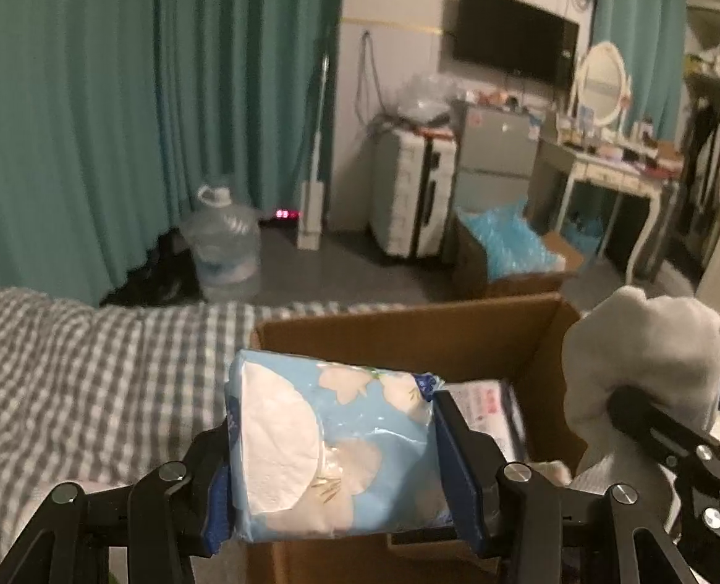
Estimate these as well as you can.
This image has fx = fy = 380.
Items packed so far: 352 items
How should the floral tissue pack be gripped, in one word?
Gently

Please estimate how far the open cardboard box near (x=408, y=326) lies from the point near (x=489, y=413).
Straight line: 0.08 meters.

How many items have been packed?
352 items have been packed so far.

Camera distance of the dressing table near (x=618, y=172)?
Approximately 1.57 meters.

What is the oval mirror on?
The white dressing table

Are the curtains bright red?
No, the curtains are teal green.

